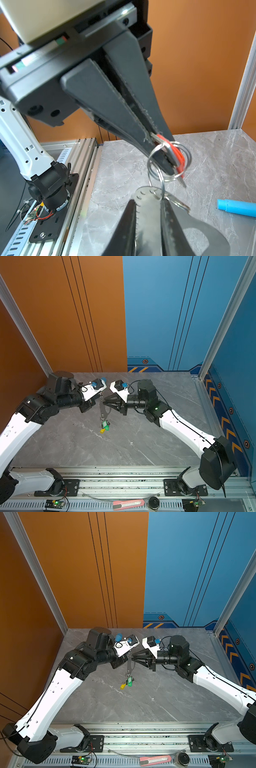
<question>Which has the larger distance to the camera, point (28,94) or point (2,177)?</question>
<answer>point (2,177)</answer>
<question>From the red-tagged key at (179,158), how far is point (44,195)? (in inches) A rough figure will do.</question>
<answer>16 inches</answer>
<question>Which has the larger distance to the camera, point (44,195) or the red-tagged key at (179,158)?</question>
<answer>point (44,195)</answer>
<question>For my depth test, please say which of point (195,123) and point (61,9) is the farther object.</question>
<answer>point (195,123)</answer>
